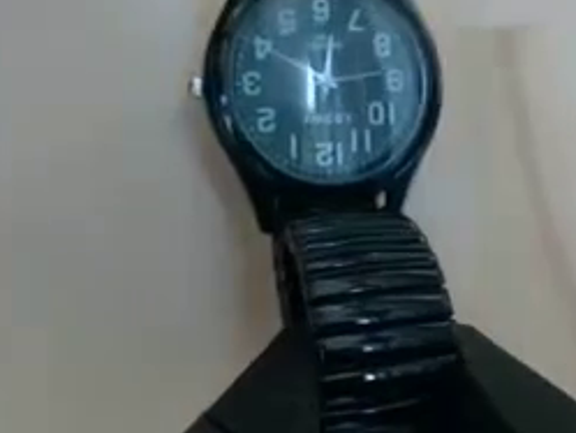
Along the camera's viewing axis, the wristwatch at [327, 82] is 11 centimetres out.
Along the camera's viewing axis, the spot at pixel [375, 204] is 11 centimetres out.
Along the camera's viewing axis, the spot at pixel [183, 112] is 13 centimetres out.
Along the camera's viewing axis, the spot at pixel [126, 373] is 12 centimetres out.
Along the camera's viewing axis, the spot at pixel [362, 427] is 9 centimetres out.
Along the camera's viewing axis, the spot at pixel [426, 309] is 10 centimetres out.
